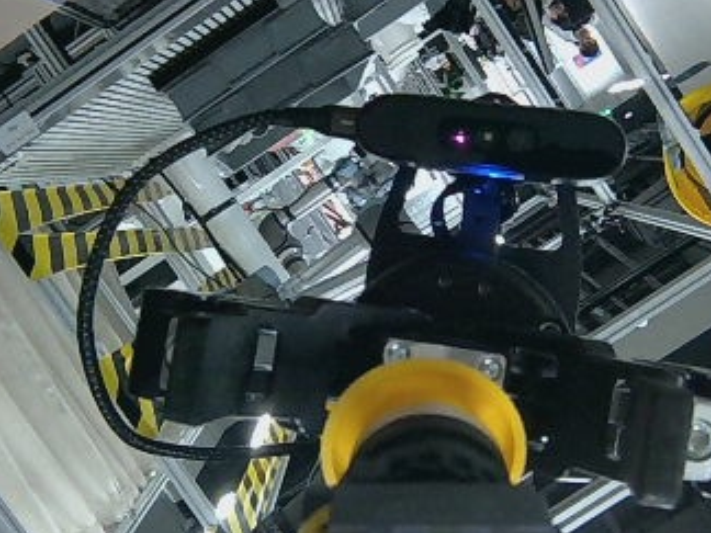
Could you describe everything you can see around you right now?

A black gripper assembly fills the middle of the view, with a dark rounded bar-shaped device mounted on it and a braided black cable looping off to the left. A yellow ring sits near the bottom, and yellow and black striped tape runs along the left side. Behind it all is a tilted view of a cluttered indoor workspace with metal framing.

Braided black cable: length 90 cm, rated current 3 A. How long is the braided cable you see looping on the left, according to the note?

The braided cable is 90 cm long.

Determine whether point x=459, y=525 or the point at x=424, y=428 is closer to the camera.

point x=459, y=525

Point x=257, y=7 — depth? Report lengths in metres.

2.119 meters

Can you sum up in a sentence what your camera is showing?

It shows a close view of black robot hardware with a cable attached, set against a busy indoor workspace seen at an angle.

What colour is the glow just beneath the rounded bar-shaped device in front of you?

The glow is blue.

